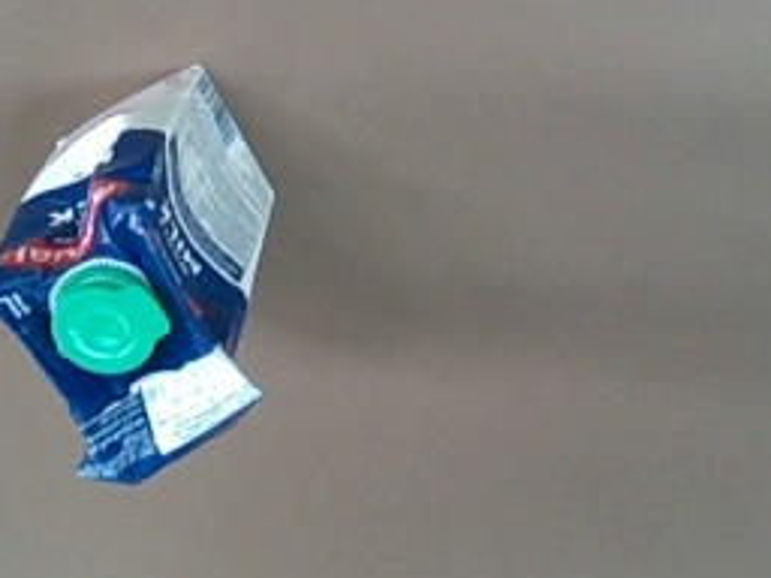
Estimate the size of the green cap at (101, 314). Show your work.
Actual size ≈ 3.5 cm
Edges: (74, 268), (134, 369)
Size in the image = √((134 - 74)² + (369 - 268)²) = 117 px
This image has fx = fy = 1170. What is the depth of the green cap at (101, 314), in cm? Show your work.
Distance from the camera = focal length × actual size / size in the image = 1170 × 3.5 / 117 = 35.0 cm
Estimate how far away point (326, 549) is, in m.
0.591
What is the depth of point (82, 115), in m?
0.512
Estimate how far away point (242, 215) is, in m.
0.477
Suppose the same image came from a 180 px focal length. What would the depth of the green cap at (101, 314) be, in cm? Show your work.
Distance from the camera = focal length × actual size / size in the image = 180 × 3.5 / 117 = 5.4 cm
